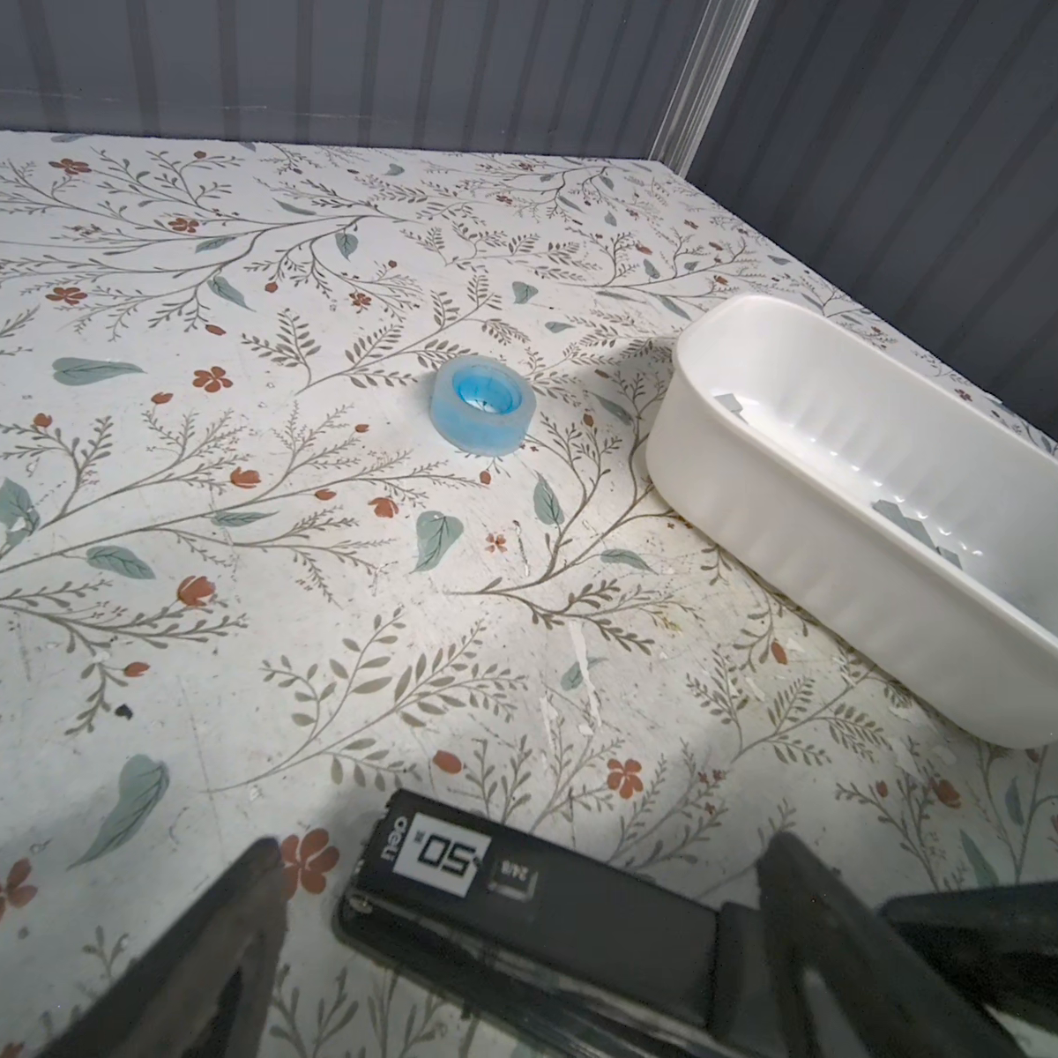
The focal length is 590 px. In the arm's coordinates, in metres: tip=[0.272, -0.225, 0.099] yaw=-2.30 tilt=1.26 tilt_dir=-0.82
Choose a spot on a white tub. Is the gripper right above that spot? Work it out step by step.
White tub: at (773, 512)
Going straight down, the gripper lands at: (441, 971)
Offset right in the image ≈ 0.131 m
Offset up in the image ≈ 0.158 m
Image right, in the arm's axes = (cos(yaw), sin(yaw)) = (cos(-2.30), sin(-2.30)) = (-0.666, -0.746)
Image up, in the arm's axes = (-sin(yaw), cos(yaw)) = (0.746, -0.666)
Move = offset right × image right + offset up × image up = 0.131 × (-0.666, -0.746) + 0.158 × (0.746, -0.666) = (0.031, -0.203) m
New position = tip + move = (0.272, -0.225) + (0.031, -0.203) = (0.303, -0.428) m
Distance to move = √(0.031² + (-0.203)²) = 0.205 m
Lined up (within 0.02 m)? 0.205 ≥ 0.02, so no
